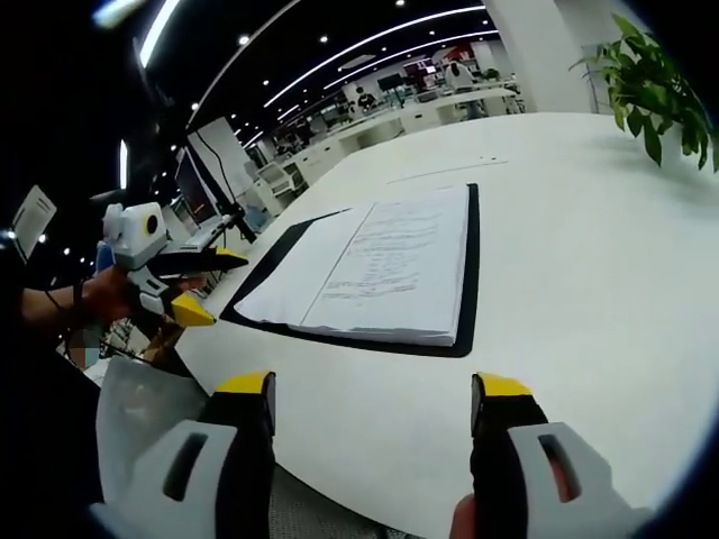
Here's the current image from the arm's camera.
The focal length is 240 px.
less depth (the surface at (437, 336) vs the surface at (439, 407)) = The surface at (439, 407)
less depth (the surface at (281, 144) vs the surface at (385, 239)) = The surface at (385, 239)
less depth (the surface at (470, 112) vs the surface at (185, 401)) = The surface at (185, 401)
